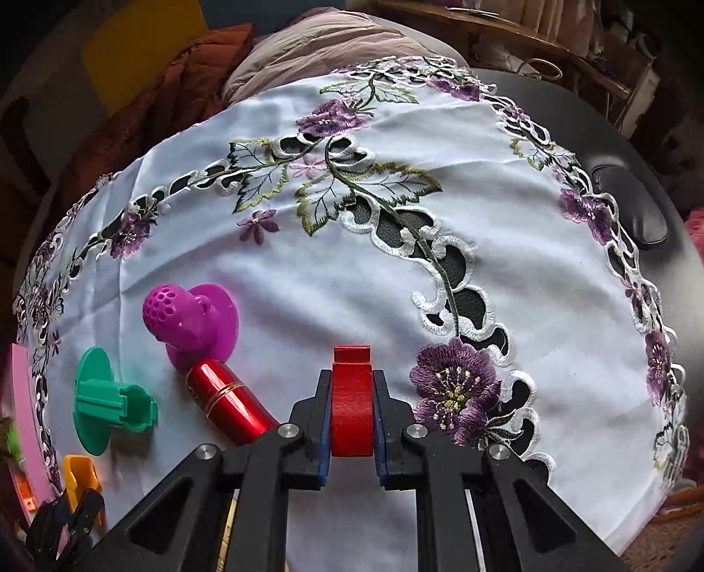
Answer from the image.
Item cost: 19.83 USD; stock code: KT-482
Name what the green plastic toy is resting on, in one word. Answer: Tablecloth
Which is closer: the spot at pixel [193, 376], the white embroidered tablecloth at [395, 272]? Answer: spot at pixel [193, 376]
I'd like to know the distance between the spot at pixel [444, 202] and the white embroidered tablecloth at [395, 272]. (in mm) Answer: 61
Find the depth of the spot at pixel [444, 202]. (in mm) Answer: 155
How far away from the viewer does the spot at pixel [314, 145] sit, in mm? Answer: 182
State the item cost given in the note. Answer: 19.83 USD
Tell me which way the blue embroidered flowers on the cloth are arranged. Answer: The embroidered flowers are purple, not blue.
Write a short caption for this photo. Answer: Gripper holding a red object over an embroidered tablecloth
